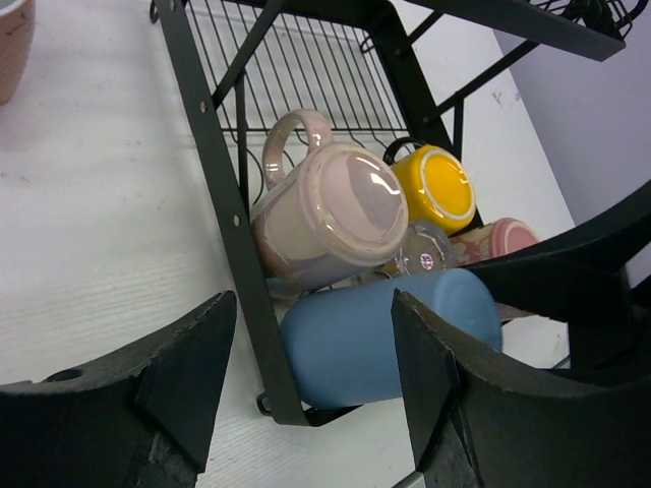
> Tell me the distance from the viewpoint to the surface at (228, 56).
Around 401 mm
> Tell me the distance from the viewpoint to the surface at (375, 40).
Around 519 mm
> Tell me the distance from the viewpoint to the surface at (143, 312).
Around 293 mm
